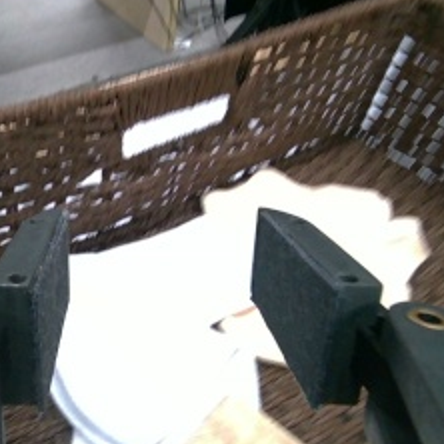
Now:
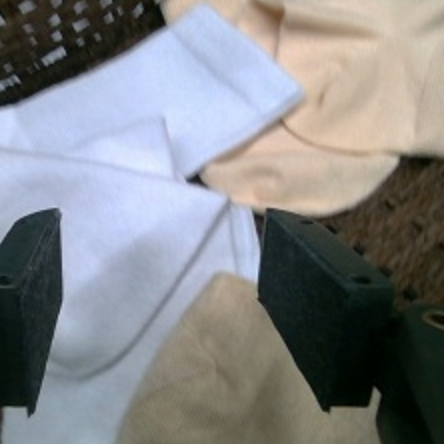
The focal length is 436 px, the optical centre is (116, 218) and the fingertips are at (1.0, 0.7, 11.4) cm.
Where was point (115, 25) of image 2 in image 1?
[168, 206]
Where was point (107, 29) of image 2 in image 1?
[162, 208]
